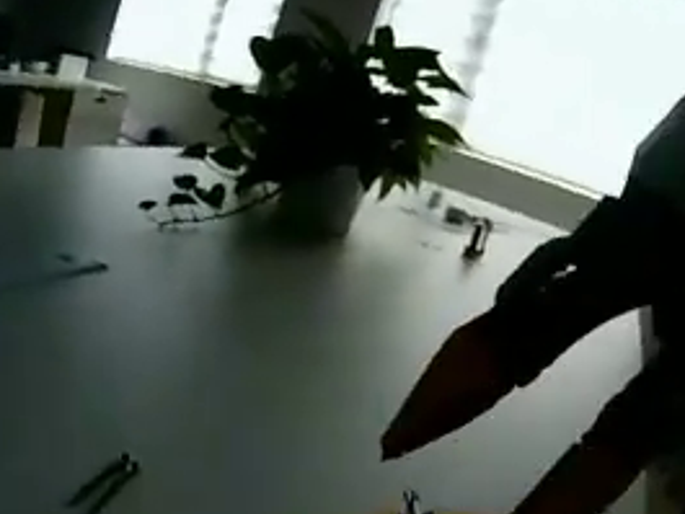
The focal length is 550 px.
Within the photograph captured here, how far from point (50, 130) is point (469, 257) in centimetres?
291.9

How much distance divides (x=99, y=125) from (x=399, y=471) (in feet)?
10.32

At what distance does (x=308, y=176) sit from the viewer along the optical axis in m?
0.85

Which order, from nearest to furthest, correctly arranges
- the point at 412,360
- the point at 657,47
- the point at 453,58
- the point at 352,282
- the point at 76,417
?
the point at 76,417 < the point at 412,360 < the point at 352,282 < the point at 657,47 < the point at 453,58

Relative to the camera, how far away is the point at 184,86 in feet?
11.23

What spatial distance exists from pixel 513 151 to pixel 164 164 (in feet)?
5.80

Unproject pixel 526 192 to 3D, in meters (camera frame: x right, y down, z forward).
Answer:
(0.826, -0.298, 2.369)

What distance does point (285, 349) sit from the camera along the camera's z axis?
49.5 cm

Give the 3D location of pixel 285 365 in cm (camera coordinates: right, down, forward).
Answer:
(-5.0, 9.3, 46.6)

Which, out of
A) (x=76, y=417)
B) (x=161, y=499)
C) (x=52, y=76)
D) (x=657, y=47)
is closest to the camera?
(x=161, y=499)

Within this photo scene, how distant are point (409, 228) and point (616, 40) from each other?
1.74m

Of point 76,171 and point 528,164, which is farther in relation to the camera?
point 528,164

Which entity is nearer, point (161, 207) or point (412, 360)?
point (412, 360)

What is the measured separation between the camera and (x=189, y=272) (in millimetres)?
614

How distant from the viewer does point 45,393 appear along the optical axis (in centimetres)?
33.3

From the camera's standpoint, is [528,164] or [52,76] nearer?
[528,164]

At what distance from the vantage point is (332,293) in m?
0.67

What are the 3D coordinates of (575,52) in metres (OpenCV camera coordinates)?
(1.046, -0.954, 2.229)

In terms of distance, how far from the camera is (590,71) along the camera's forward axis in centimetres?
220.6

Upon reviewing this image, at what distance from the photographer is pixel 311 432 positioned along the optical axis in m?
0.38

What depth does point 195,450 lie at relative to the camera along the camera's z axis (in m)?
0.33

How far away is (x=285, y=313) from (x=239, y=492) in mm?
284

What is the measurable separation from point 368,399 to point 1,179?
0.70 m
